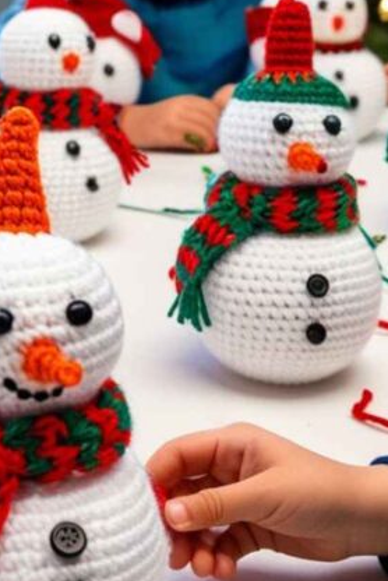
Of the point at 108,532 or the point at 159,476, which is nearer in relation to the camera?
the point at 108,532

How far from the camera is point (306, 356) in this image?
2.66ft

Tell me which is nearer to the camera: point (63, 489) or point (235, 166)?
point (63, 489)

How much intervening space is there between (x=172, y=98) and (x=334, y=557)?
875mm

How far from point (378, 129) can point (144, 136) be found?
0.80ft

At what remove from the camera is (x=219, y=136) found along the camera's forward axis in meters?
0.84

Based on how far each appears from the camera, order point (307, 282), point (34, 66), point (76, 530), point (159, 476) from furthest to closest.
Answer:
point (34, 66) > point (307, 282) > point (159, 476) > point (76, 530)

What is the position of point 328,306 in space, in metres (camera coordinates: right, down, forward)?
(0.08, 0.01, 0.81)

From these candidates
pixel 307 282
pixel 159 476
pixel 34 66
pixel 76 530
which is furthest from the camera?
pixel 34 66

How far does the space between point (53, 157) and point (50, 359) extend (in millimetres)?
541

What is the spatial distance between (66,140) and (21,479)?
0.54 meters

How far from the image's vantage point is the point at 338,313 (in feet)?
2.66

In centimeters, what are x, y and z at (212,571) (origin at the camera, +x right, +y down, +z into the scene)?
(1, 12, 63)

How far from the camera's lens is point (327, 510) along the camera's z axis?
2.11 ft

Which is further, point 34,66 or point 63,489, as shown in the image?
point 34,66

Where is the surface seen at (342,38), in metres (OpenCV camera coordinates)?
(0.14, -0.24, 1.34)

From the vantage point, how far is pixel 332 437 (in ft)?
2.55

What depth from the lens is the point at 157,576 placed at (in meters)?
0.54

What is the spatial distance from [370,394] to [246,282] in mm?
99

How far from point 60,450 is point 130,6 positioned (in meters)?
1.24

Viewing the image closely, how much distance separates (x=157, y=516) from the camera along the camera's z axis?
0.55 metres

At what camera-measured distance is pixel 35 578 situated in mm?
499

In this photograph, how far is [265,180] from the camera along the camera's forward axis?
812 millimetres
